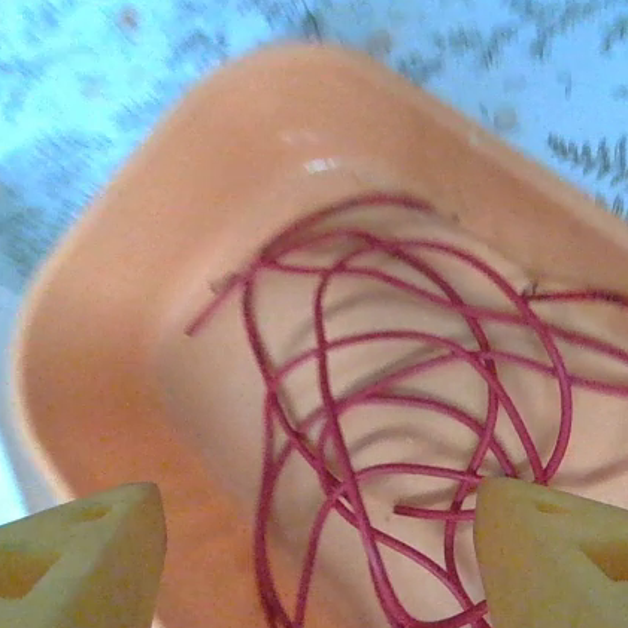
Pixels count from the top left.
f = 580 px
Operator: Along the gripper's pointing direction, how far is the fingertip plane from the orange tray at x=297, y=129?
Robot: Roughly 6.1 in.
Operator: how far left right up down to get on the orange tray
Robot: Move 0.2 in left and 1.3 in up.
